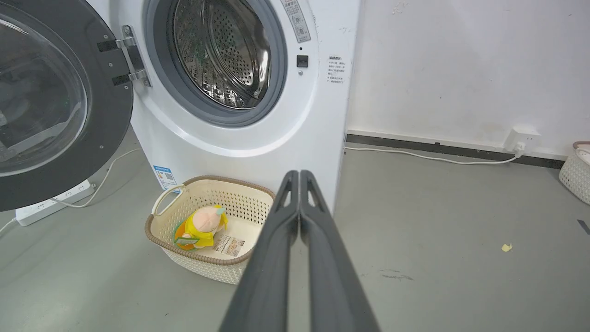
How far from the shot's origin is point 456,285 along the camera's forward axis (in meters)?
0.552

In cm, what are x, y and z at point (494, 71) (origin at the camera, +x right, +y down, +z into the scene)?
(71.6, -32.6, 77.8)

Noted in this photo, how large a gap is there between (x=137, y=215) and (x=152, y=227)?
29.3 cm

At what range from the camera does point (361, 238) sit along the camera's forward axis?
0.674 meters

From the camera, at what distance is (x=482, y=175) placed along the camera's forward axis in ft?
2.884

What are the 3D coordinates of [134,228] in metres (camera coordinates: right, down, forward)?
(-0.512, 0.212, 0.714)

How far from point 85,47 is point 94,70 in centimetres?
4.6

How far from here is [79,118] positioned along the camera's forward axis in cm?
47.1

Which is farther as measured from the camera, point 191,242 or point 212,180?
point 212,180

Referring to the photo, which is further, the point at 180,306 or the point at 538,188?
the point at 538,188

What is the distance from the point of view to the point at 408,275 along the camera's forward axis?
58.1 centimetres

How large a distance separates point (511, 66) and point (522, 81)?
75 mm

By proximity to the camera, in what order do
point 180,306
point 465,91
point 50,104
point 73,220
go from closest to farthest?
1. point 50,104
2. point 180,306
3. point 73,220
4. point 465,91

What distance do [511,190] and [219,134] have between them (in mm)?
1043

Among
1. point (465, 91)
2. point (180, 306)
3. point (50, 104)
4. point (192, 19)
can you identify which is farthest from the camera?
point (465, 91)

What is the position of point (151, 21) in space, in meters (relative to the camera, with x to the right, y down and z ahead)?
(-0.307, -0.305, 0.476)

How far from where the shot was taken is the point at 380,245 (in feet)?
2.146

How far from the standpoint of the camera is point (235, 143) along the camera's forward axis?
1.975ft

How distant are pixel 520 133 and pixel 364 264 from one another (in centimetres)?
82.4

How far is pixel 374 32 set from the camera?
815 millimetres

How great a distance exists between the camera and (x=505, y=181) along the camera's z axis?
2.783 feet

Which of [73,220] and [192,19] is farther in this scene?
[73,220]

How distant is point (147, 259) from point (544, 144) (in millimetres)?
1491
